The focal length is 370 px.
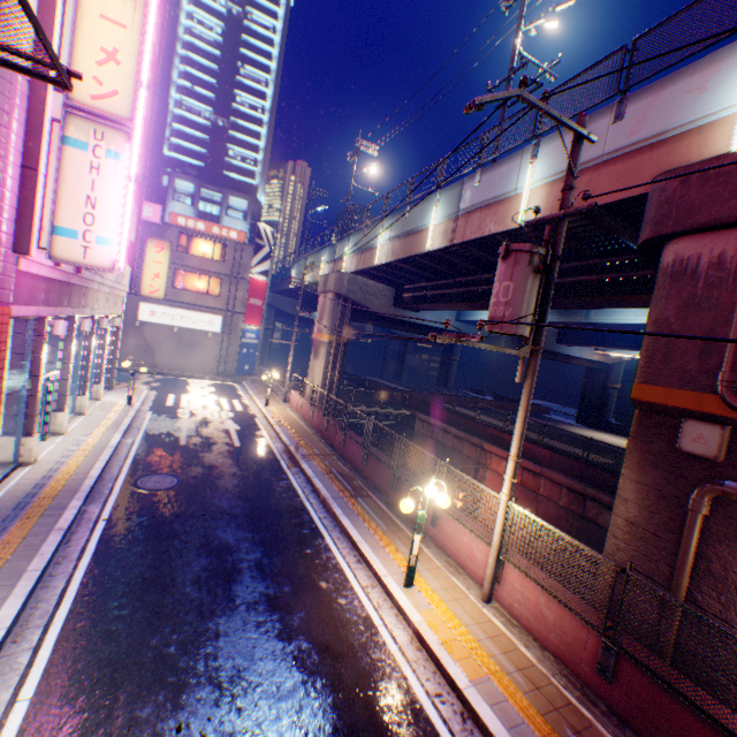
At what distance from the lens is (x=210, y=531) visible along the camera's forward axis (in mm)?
9047

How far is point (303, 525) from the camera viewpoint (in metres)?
10.1

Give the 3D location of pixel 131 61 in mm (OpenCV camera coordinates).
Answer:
(-5594, -7255, 8711)

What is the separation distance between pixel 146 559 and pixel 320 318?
19.6m

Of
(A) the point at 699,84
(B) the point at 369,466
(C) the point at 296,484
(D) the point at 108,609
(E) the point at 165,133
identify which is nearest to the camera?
(D) the point at 108,609

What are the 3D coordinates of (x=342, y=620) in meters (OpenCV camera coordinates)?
(-0.49, 4.72, 6.92)

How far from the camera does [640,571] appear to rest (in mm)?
6844

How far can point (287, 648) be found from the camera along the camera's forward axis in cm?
609

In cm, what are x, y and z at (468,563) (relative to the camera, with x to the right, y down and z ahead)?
(235, 460, 869)

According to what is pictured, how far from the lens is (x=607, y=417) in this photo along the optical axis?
38.4m

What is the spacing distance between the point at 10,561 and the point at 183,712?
180 inches

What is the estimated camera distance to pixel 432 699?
5.63m

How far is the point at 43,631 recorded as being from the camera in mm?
5660

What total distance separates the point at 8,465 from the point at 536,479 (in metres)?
21.1

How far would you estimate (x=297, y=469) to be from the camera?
1407 cm

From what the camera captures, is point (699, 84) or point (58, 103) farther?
point (58, 103)

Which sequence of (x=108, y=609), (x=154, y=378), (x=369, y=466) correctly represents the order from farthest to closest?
(x=154, y=378) → (x=369, y=466) → (x=108, y=609)

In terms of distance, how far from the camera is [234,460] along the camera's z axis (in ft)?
45.8

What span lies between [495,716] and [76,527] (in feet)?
29.6

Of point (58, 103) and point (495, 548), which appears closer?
point (495, 548)

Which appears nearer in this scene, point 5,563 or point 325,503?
point 5,563

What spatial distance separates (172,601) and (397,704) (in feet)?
13.9

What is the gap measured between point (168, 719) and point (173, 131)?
6557cm
